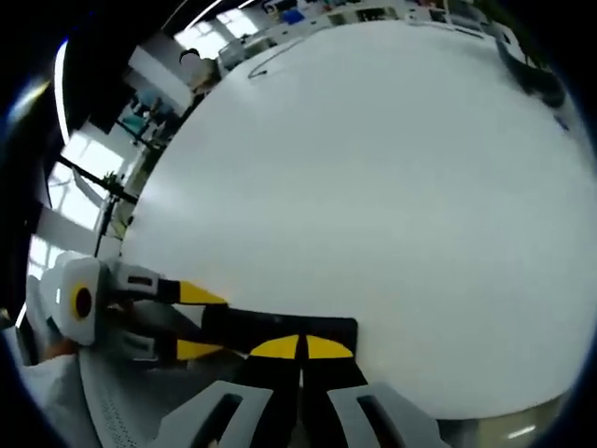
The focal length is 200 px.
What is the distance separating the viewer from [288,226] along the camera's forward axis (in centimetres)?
18.7

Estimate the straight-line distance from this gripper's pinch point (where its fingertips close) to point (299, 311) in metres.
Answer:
0.028

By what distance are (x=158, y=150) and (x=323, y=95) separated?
2.122 m

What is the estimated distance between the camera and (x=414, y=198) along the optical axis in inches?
5.51

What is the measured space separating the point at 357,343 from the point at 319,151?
0.628 ft

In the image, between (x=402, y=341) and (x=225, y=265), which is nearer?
(x=402, y=341)

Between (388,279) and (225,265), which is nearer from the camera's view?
(388,279)

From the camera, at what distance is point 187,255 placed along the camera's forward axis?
251 mm

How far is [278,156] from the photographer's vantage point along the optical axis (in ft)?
0.763

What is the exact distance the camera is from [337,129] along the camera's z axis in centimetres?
20.5

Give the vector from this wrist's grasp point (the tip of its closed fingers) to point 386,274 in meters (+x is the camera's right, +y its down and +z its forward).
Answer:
(0.051, -0.031, 0.005)

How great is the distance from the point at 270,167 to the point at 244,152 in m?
0.081

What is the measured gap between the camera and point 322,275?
0.155 meters

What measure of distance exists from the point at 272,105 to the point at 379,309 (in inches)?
14.50

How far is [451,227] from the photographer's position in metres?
0.119

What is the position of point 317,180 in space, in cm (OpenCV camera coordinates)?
(1.7, -6.0, 19.0)

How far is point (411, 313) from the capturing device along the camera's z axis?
115mm

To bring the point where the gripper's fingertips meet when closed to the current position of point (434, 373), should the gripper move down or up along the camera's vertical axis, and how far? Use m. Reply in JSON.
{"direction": "down", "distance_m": 0.037}

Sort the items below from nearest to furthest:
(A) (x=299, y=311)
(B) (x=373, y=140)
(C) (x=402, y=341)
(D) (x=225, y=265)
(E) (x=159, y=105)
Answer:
(C) (x=402, y=341)
(A) (x=299, y=311)
(B) (x=373, y=140)
(D) (x=225, y=265)
(E) (x=159, y=105)

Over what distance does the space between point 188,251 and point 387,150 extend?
0.281m

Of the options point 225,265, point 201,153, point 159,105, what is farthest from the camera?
point 159,105

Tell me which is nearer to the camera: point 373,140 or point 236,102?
point 373,140

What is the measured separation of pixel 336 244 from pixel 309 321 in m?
0.065

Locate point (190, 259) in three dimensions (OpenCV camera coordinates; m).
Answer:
(-0.153, 0.026, 0.245)

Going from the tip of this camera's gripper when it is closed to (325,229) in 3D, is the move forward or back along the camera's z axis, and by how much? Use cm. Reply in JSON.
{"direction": "forward", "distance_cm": 4.1}

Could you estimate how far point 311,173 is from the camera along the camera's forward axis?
0.197 metres

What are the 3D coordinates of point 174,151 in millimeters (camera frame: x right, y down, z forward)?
(-429, -306, 523)
